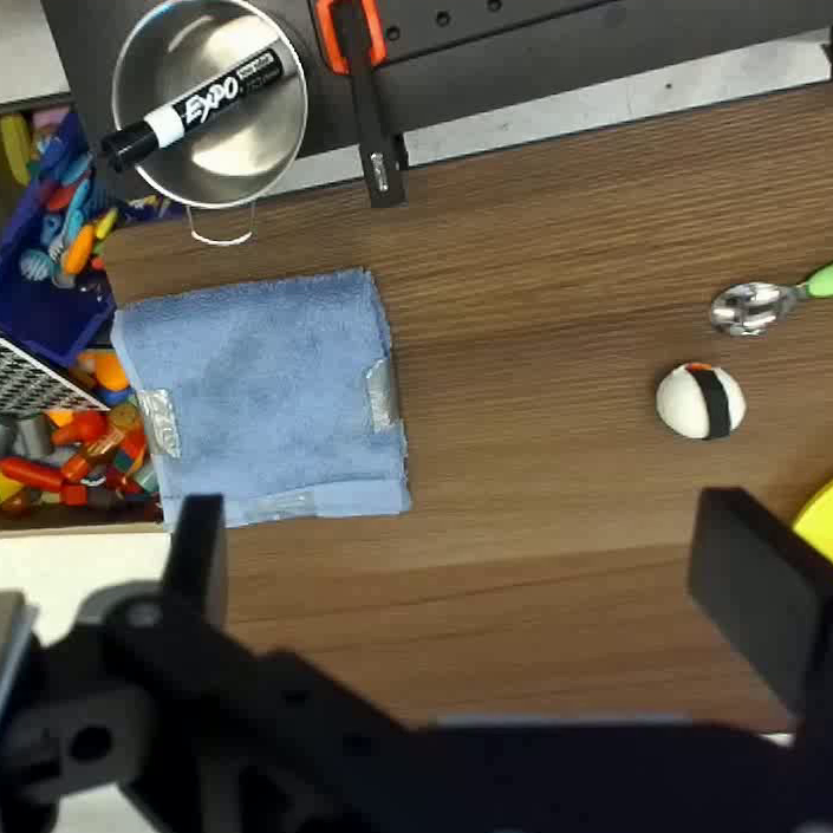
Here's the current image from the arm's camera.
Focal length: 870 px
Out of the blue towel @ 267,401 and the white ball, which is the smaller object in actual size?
The white ball.

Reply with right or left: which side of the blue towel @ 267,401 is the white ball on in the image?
Right.

